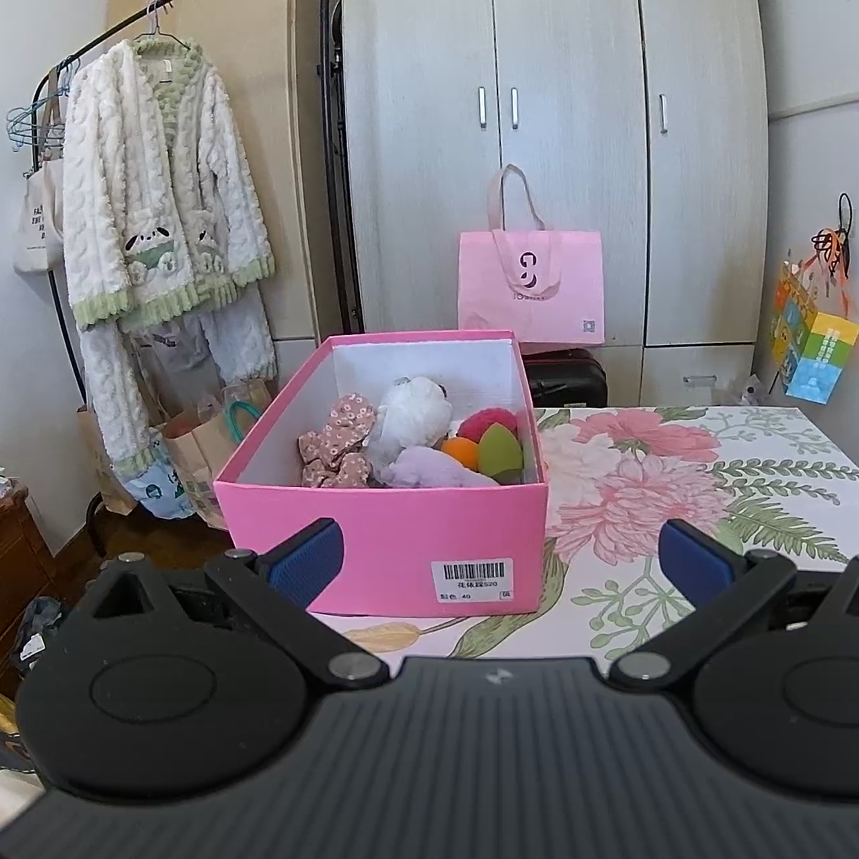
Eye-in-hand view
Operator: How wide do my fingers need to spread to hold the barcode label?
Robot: 5.1 centimeters
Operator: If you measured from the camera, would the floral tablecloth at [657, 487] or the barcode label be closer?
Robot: The barcode label
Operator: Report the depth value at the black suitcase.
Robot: 103.7 centimeters
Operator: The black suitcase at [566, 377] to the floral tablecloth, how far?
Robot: 60.8 centimeters
